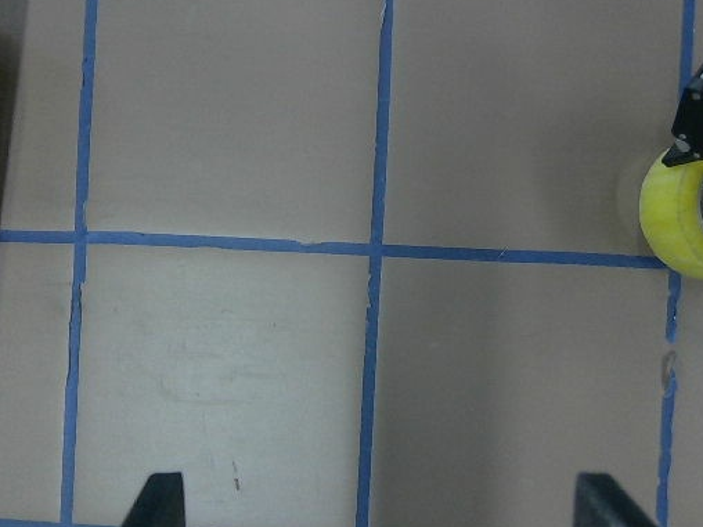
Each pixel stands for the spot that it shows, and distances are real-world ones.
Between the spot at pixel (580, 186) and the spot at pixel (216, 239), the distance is 11.7 in.
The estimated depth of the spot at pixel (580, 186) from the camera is 20.7 in.
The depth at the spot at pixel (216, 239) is 20.4 in.
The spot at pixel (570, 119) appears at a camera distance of 20.7 in.
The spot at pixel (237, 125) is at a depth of 20.4 in.
